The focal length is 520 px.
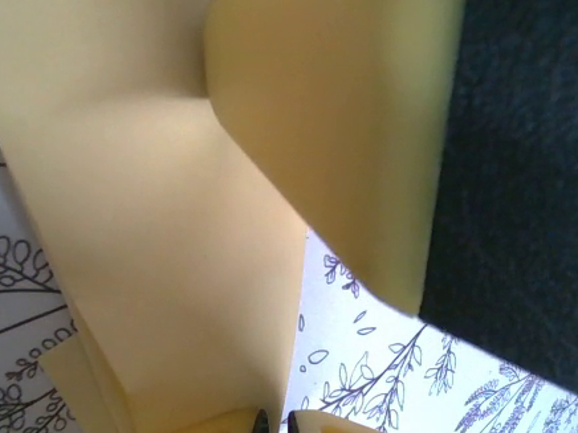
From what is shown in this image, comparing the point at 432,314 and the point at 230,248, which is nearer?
the point at 432,314

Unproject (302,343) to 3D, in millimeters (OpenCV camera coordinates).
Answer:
(3, 24, 97)

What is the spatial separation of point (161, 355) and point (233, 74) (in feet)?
0.136

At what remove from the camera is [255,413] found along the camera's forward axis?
3.32 inches

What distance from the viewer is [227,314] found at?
0.268 feet

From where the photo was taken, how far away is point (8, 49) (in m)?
0.056

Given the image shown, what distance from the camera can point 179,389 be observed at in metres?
0.078

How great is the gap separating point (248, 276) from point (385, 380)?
5.3 centimetres

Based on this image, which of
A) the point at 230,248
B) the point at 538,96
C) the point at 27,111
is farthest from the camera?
the point at 230,248

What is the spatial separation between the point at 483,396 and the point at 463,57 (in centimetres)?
14.0

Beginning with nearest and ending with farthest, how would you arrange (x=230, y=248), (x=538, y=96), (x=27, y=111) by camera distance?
(x=538, y=96)
(x=27, y=111)
(x=230, y=248)

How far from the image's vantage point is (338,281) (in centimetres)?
10.0

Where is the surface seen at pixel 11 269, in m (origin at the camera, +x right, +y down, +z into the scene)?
(-0.033, 0.006, 0.060)

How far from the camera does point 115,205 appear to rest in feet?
0.218

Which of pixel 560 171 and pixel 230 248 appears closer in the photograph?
pixel 560 171

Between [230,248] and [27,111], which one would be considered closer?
[27,111]

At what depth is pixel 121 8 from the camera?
0.063 metres

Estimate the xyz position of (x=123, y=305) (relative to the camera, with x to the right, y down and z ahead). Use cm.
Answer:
(-2.3, 1.2, 7.0)

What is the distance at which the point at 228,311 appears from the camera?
0.082 m

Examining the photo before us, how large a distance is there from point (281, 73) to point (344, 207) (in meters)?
0.015

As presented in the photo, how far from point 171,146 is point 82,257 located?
1.9 centimetres

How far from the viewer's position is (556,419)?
20.0 centimetres
